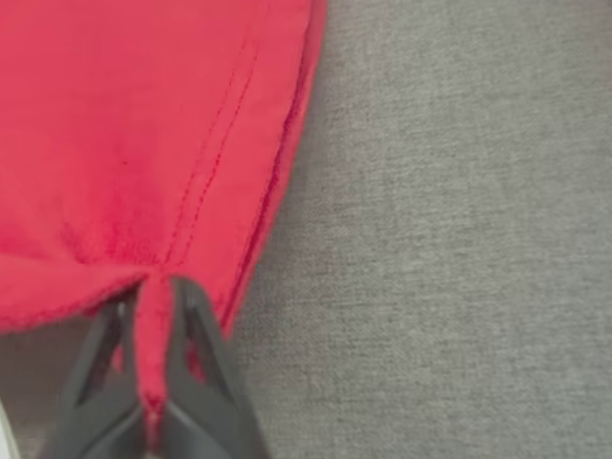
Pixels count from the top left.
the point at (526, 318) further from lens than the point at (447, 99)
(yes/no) No
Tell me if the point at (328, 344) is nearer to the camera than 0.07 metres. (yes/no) No
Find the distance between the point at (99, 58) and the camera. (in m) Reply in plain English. Seen from the camera, the point at (99, 58) lies at a depth of 0.196 metres.
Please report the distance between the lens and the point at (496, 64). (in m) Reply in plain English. In camera coordinates, the point at (496, 64) has a depth of 0.188 metres.
